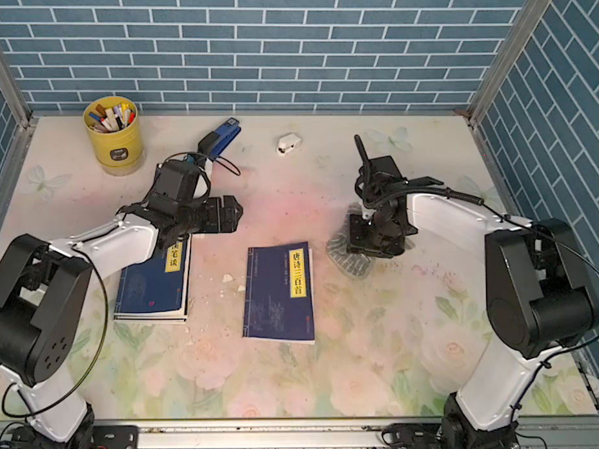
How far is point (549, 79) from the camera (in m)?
0.999
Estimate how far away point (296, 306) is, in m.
0.895
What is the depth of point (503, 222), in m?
0.558
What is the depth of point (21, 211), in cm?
105.7
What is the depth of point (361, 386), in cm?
82.1
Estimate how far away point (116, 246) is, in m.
0.588
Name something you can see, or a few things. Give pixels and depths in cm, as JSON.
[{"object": "small white stapler", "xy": [286, 143], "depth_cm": 113.5}, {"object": "yellow pen cup", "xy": [111, 122], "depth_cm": 105.0}]
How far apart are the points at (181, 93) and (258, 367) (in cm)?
68.1
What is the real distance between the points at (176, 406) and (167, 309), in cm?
15.8
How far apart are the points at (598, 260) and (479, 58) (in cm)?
51.3
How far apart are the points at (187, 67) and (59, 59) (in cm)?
30.5
